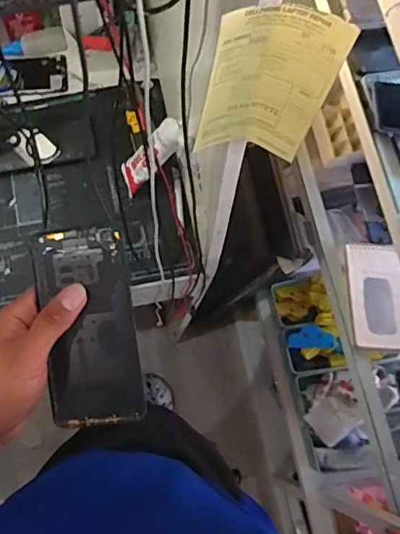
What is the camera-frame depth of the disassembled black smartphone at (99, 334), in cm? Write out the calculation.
Edges: (75, 229), (101, 424)
Actual span across the line of sight ~ 15.3 cm
Apparent span = sqrt((101 - 75)**2 + (424 - 229)**2) = 197 px
Focal length ~ 500 px
Distance = focal length * actual span / apparent span = 500 * 15.3 / 197 = 38.8 cm
